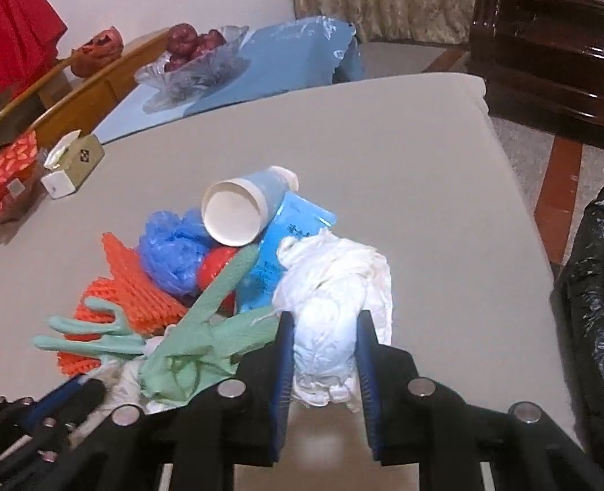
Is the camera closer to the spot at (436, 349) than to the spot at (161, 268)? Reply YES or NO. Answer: YES
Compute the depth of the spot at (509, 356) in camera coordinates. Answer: roughly 19.7cm
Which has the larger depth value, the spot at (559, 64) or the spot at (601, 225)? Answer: the spot at (559, 64)
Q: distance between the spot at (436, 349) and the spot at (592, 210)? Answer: roughly 17.1cm
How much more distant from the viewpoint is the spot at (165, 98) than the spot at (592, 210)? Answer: roughly 52.3cm
